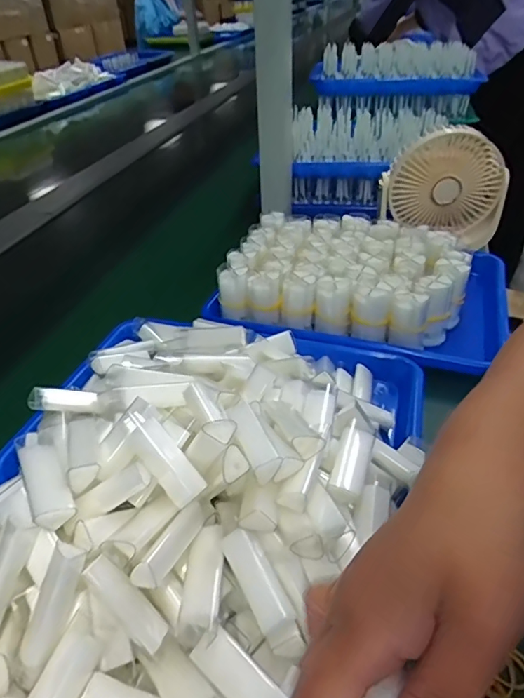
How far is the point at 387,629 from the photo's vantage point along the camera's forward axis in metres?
0.166

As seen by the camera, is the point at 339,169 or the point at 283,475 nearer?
the point at 283,475

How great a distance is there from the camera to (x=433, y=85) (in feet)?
2.915

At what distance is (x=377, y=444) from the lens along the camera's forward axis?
1.186ft

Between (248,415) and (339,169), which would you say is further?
(339,169)

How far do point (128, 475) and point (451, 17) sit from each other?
4.805ft

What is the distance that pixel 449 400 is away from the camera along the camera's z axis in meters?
0.519

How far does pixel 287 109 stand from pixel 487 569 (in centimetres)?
64.5

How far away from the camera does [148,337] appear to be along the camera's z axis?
53.3 centimetres

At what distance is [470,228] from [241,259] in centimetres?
35.3

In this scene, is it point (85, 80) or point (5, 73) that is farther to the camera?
point (85, 80)

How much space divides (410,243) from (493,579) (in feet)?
1.541

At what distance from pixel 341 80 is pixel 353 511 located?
0.866m

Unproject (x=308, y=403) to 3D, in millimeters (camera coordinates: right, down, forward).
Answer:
(35, 41, 380)

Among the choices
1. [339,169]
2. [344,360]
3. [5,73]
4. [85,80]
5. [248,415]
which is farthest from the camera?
[85,80]

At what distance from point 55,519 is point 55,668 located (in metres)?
0.074

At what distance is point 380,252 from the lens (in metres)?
0.571

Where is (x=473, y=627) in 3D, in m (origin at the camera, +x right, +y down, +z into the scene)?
(0.066, 0.087, 0.158)

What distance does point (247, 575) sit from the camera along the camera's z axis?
0.283 m

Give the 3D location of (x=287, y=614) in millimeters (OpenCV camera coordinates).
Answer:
(14, 139, 266)

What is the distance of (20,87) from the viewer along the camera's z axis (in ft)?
4.682

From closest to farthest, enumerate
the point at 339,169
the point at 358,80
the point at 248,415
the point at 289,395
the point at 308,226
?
the point at 248,415 → the point at 289,395 → the point at 308,226 → the point at 339,169 → the point at 358,80

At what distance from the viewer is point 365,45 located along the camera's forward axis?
0.964 meters
